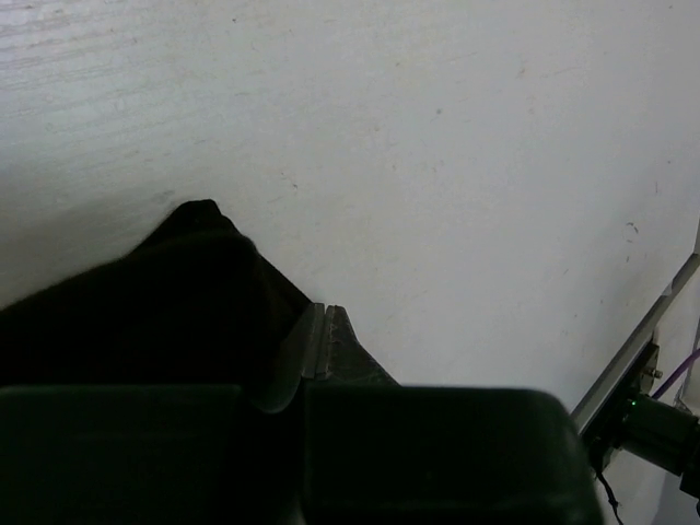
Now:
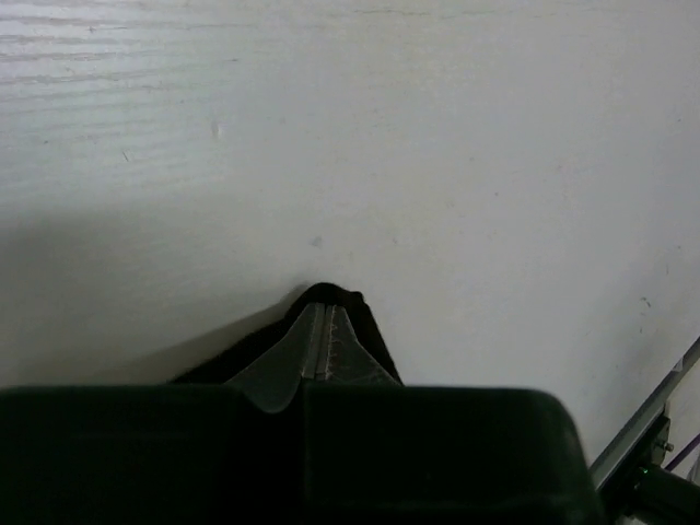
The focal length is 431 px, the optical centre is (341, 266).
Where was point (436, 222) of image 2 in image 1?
[355, 154]
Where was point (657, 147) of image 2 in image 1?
[646, 41]
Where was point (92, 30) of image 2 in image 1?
out of view
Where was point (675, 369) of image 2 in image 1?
[664, 293]
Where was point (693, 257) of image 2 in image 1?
[686, 172]
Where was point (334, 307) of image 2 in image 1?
on the gripper
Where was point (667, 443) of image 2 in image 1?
[656, 370]
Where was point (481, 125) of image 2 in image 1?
[407, 16]
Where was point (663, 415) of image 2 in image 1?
[651, 342]
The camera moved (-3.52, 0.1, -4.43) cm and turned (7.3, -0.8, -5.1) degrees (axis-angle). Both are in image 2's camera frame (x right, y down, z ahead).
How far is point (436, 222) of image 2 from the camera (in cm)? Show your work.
Match in image 1: (355, 154)
Lens distortion: small
Without the rotation = (355, 154) rotated by (-7.3, 0.8, 5.1) degrees = (368, 213)
Shift in x = 368 - 436 = -68 px
Pixels from centre = 368 - 341 = 27 px
Depth = (focal length × move right - pixels from centre × move ahead) / shift = (431 × (-3.52) - 27 × (-4.43)) / (-68) = (-1517.12 - (-119.61)) / (-68) = -1397.51 / (-68) = 20.6 cm
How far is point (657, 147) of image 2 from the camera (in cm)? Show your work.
Match in image 1: (646, 41)
Lens distortion: small
Without the rotation = (646, 41) rotated by (-7.3, 0.8, 5.1) degrees = (655, 131)
Shift in y = 131 - 147 = -16 px
Pixels from centre = 131 - 266 = -135 px
Depth = (focal length × move down - pixels from centre × move ahead) / shift = (431 × 0.1 - (-135) × (-4.43)) / (-16) = (43.1 - 598.05) / (-16) = -554.95 / (-16) = 34.7 cm
